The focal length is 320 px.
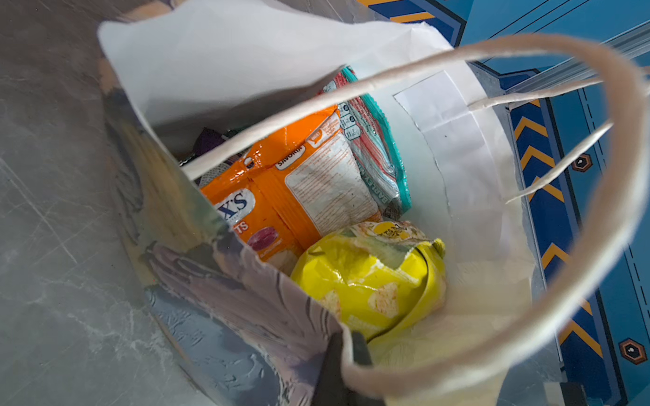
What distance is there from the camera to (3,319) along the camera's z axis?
257mm

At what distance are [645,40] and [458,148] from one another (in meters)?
0.82

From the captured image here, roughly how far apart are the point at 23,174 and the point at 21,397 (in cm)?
15.4

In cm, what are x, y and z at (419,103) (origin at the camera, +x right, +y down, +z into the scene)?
(6.7, -6.6, 21.2)

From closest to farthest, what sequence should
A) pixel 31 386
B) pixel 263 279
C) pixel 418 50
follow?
1. pixel 263 279
2. pixel 418 50
3. pixel 31 386

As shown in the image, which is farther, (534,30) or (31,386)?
(534,30)

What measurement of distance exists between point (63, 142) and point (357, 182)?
0.847ft

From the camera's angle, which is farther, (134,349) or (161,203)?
(134,349)

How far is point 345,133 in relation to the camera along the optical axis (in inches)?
8.81

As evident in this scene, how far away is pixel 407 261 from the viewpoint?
0.613ft

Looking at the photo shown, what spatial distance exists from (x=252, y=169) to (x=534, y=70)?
876 mm

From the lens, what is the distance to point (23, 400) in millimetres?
257

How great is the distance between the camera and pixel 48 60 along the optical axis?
0.954 ft

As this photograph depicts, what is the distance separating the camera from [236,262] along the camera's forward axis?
9.8 centimetres

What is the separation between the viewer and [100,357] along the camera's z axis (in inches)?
11.09

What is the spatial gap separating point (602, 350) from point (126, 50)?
973mm

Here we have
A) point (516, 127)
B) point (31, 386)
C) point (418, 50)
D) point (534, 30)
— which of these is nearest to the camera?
point (418, 50)

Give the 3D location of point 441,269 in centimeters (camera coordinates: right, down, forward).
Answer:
(7.8, 4.1, 21.0)

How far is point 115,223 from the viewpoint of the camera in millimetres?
300

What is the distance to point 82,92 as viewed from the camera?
0.987 feet

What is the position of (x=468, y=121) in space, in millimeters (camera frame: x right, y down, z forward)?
(98, -52, 203)

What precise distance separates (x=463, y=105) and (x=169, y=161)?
0.589ft

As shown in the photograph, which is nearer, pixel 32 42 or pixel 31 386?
pixel 31 386
